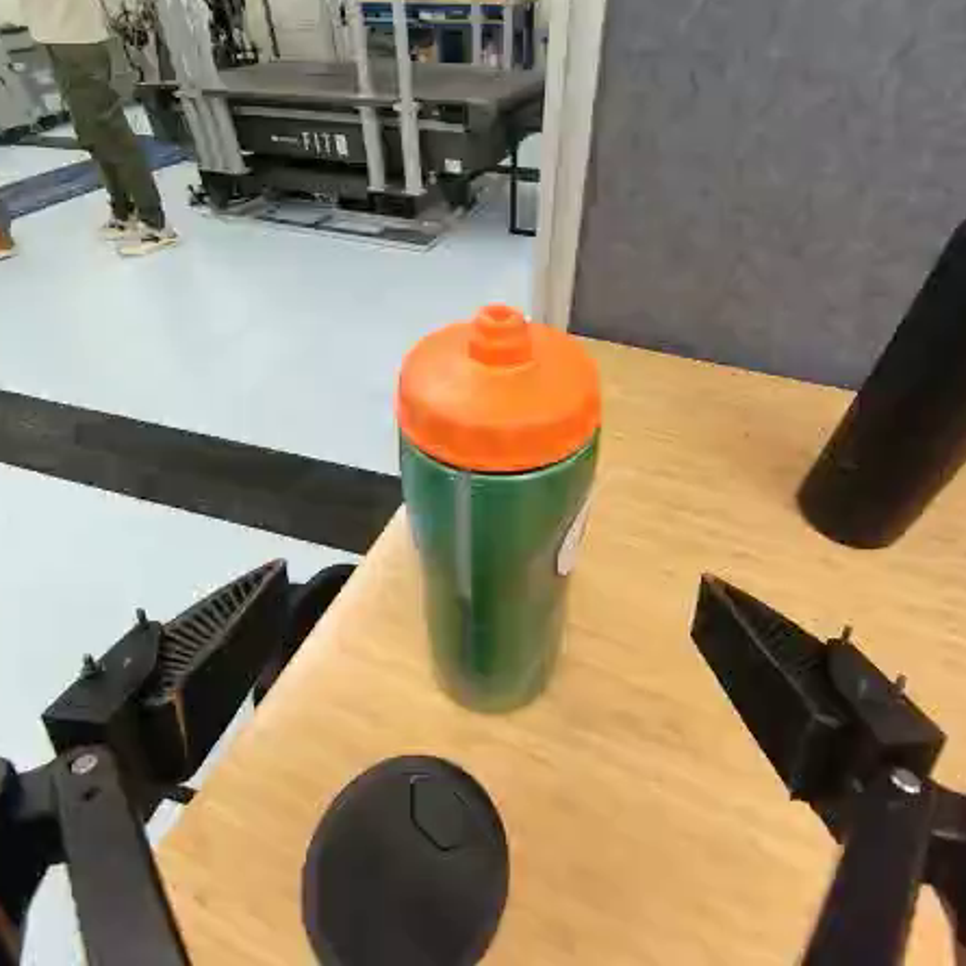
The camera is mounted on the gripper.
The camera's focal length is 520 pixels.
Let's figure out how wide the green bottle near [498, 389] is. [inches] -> 2.5 inches
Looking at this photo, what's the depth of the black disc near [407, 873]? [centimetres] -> 22.6 centimetres
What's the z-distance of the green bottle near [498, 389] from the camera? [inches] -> 6.1 inches
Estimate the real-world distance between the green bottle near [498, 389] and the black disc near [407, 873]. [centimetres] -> 21.9 centimetres
